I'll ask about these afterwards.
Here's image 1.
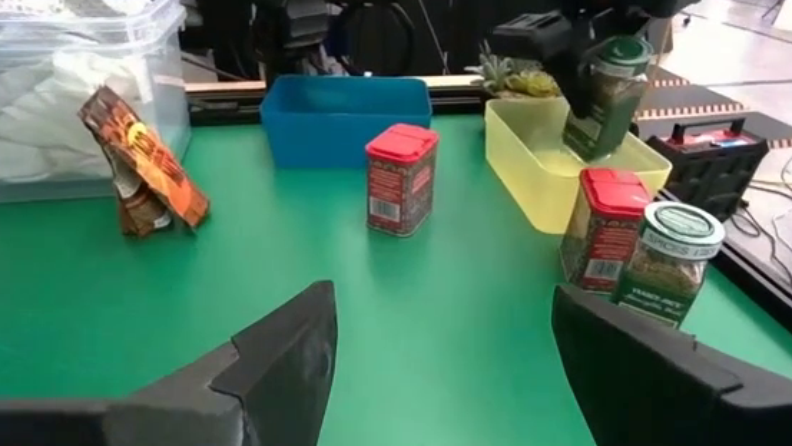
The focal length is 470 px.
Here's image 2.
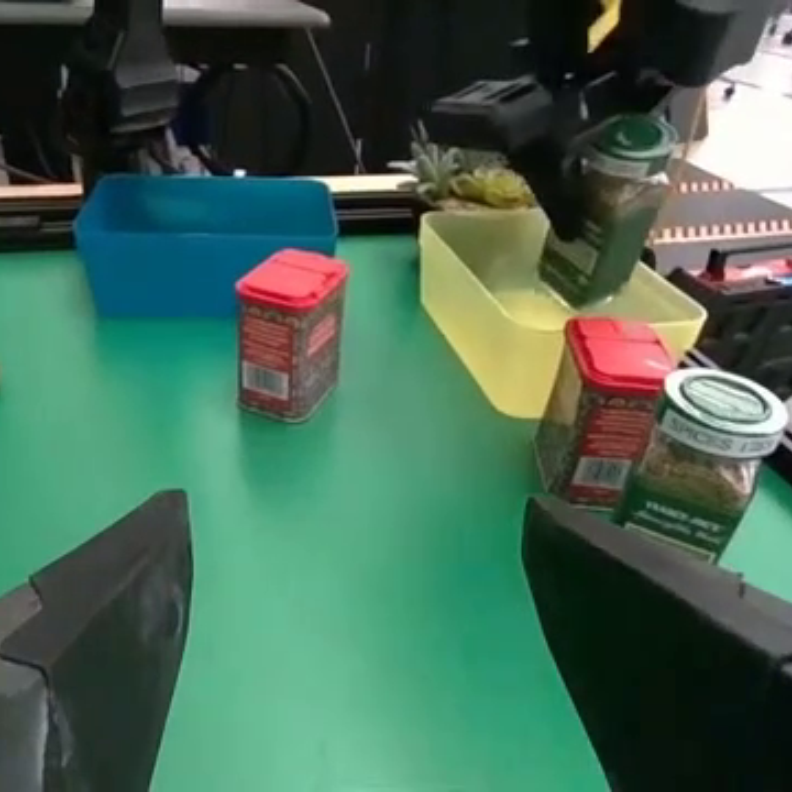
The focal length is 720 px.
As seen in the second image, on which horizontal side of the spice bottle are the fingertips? left
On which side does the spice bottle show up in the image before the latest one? right
